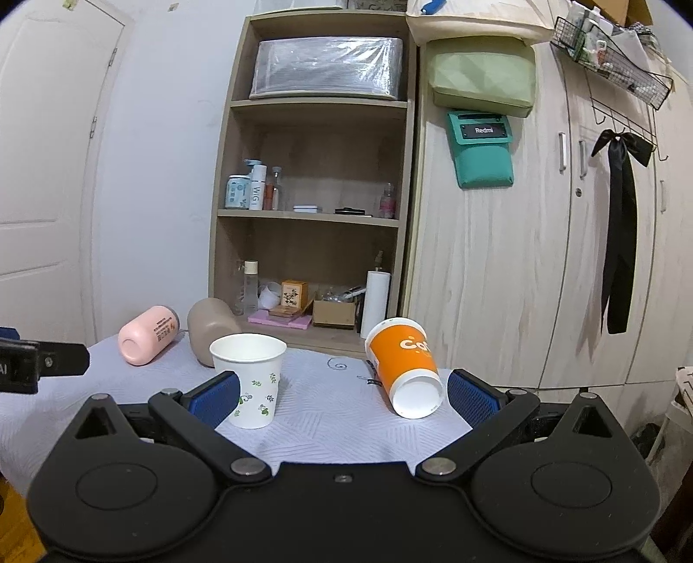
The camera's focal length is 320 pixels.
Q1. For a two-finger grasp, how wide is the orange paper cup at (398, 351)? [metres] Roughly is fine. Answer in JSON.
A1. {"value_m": 0.07}

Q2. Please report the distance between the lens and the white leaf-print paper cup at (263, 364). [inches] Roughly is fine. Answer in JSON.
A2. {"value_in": 11}

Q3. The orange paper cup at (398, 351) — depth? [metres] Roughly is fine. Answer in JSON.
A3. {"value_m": 0.38}

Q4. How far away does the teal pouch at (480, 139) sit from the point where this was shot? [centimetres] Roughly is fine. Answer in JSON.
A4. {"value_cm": 57}

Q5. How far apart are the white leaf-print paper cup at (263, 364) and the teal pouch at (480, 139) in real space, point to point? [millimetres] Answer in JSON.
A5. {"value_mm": 603}

